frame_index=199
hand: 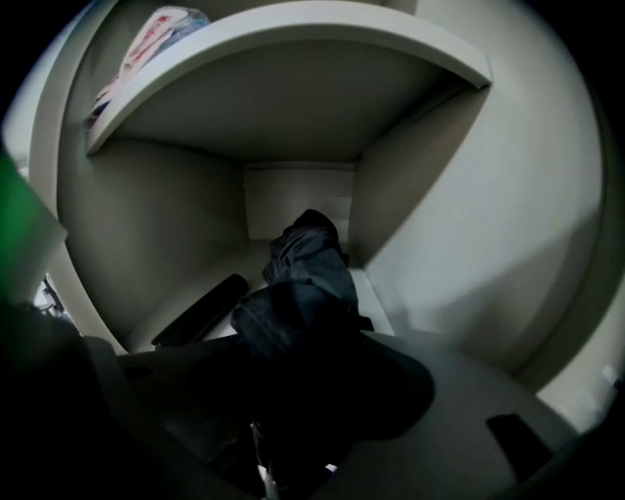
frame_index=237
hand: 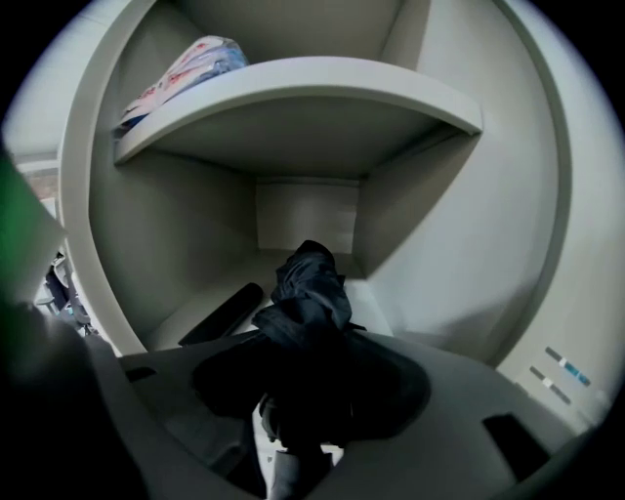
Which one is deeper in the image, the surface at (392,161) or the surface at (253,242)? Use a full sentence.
Between the surface at (253,242) and the surface at (392,161), the object deeper in the scene is the surface at (253,242).

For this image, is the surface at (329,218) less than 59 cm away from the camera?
Yes.

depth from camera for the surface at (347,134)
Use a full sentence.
The surface at (347,134) is at a depth of 11.0 cm.

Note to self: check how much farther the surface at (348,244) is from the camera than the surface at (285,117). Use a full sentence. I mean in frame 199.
The front-to-back separation from the surface at (285,117) back to the surface at (348,244) is 26.1 cm.

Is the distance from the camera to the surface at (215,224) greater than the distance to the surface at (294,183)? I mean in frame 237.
No.

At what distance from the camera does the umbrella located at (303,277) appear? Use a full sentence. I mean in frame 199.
Seen from the camera, the umbrella located at (303,277) lies at a depth of 11.0 cm.

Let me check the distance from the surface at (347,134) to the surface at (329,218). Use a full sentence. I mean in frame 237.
The surface at (347,134) and the surface at (329,218) are 27.9 cm apart.

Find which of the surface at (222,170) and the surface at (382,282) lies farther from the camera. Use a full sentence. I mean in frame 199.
Out of the surface at (222,170) and the surface at (382,282), the one further from the camera is the surface at (222,170).

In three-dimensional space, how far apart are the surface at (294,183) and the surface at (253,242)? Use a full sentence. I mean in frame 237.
The distance of the surface at (294,183) from the surface at (253,242) is about 19.5 cm.

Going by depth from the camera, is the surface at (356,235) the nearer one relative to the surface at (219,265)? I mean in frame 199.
No.

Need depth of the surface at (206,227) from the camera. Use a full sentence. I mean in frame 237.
The surface at (206,227) appears at a camera distance of 20.9 cm.

